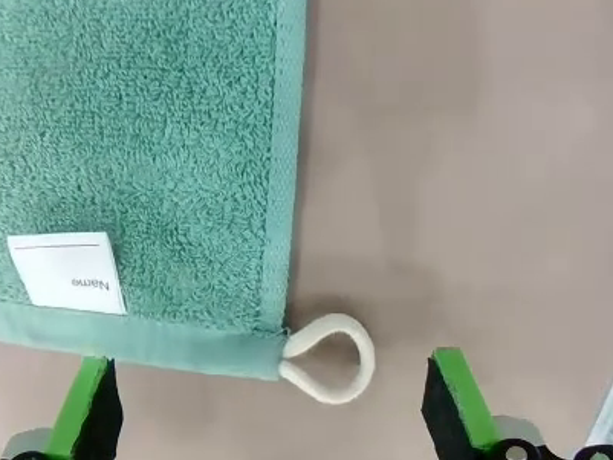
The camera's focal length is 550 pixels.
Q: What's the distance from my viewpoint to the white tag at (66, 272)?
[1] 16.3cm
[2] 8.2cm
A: 1
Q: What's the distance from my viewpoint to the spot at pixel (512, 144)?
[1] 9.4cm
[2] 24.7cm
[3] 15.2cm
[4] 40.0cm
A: 3
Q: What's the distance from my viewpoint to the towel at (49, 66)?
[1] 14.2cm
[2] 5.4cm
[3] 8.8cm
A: 1
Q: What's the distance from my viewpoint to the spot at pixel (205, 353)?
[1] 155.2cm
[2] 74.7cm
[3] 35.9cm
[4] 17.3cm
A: 4
